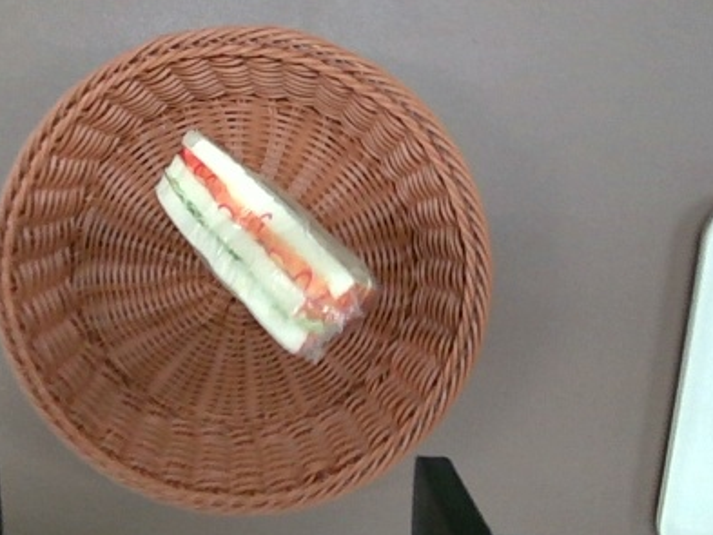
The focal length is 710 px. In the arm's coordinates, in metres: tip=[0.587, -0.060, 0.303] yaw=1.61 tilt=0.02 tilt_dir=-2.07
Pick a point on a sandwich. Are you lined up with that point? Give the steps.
Sandwich: at (263, 245)
Going straight down, the gripper lands at: (245, 285)
Gap right in the image ≈ 0.009 m
Gap up in the image ≈ 0.020 m
Image right, in the arm's axes = (cos(yaw), sin(yaw)) = (cos(1.61), sin(1.61)) = (-0.039, 0.999)
Image up, in the arm's axes = (-sin(yaw), cos(yaw)) = (-0.999, -0.039)
Move = gap right · image right + gap up · image up = 0.009 · (-0.039, 0.999) + 0.020 · (-0.999, -0.039) = (-0.020, 0.008) m
Target = tip + move = (0.587, -0.060) + (-0.020, 0.008) = (0.567, -0.052) m
Length of the move = √((-0.020)² + 0.008²) = 0.022 m
Lined up (within 0.02 m)? 0.022 ≥ 0.02, so no
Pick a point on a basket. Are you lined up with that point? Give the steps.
Basket: at (78, 341)
Going straight down, the gripper lands at: (245, 285)
Gap right in the image ≈ -0.114 m
Gap up in the image ≈ -0.057 m
Image right, in the arm's axes = (cos(yaw), sin(yaw)) = (cos(1.61), sin(1.61)) = (-0.039, 0.999)
Image up, in the arm's axes = (-sin(yaw), cos(yaw)) = (-0.999, -0.039)
Move = gap right · image right + gap up · image up = -0.114 · (-0.039, 0.999) + (-0.057) · (-0.999, -0.039) = (0.061, -0.112) m
Target = tip + move = (0.587, -0.060) + (0.061, -0.112) = (0.648, -0.172) m
Length of the move = √(0.061² + (-0.112)²) = 0.128 m
Lined up (within 0.02 m)? 0.128 ≥ 0.02, so no
